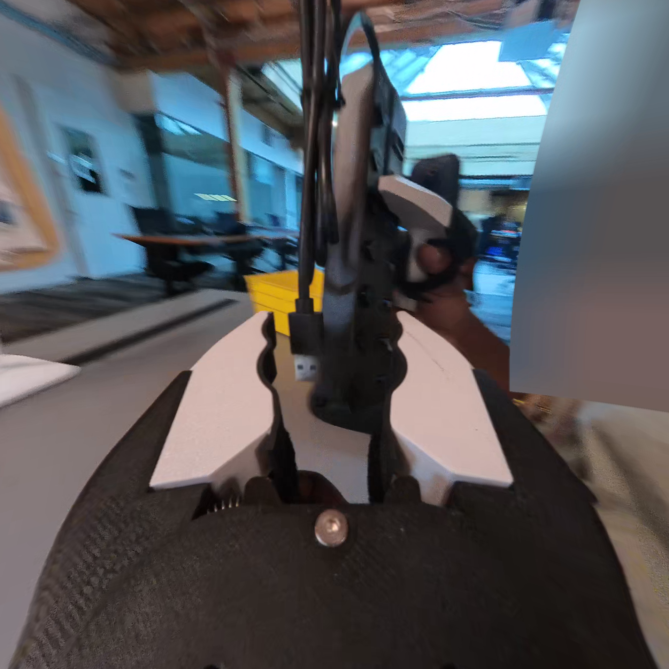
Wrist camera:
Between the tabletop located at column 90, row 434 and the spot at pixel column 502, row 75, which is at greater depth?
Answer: The spot at pixel column 502, row 75.
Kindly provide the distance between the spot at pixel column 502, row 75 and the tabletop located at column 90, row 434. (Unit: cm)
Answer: About 578.3 centimetres.
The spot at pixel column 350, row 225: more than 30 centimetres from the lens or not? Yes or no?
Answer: No.
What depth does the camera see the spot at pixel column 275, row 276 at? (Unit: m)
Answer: About 0.625 metres.
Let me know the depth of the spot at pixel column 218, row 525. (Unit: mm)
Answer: About 50 millimetres.
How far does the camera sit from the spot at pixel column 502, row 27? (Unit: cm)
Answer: About 296.1 centimetres.
